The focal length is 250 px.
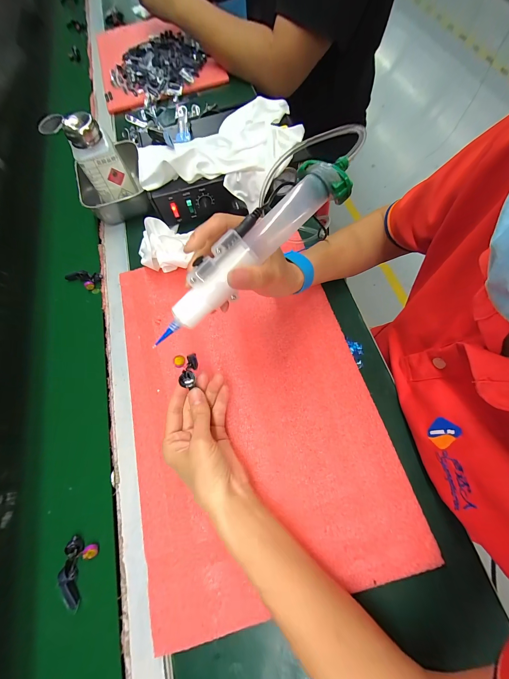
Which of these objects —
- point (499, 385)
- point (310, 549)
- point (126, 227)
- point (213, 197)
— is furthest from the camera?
point (126, 227)

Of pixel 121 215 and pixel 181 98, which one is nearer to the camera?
pixel 121 215

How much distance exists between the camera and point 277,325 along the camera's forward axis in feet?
1.045

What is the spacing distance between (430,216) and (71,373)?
475 millimetres

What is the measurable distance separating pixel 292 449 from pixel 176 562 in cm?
15.2

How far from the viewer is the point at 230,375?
29.8cm

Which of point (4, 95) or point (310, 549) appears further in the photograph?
point (4, 95)

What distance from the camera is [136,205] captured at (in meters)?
0.392

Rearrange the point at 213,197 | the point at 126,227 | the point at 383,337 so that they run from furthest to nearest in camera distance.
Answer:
the point at 383,337
the point at 126,227
the point at 213,197

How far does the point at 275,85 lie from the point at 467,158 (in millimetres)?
530

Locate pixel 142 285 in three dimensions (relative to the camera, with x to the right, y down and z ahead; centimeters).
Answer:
(-15.7, -7.6, 35.0)

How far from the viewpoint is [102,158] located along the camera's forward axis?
12.67 inches

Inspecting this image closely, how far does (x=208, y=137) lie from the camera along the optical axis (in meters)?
0.370

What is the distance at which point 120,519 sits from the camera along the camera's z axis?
264 millimetres

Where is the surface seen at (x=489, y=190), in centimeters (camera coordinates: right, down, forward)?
(18.9, -11.9, 20.0)

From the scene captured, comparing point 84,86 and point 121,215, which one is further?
point 84,86

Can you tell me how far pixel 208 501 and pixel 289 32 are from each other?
2.268 feet

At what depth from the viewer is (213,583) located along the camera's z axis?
0.754ft

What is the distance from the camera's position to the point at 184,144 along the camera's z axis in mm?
374

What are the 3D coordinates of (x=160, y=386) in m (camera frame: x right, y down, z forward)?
(-0.113, 0.057, 0.299)

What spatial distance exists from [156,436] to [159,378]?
0.215 ft

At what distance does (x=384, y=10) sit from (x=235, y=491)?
3.240 ft

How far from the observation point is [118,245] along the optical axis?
1.284 ft
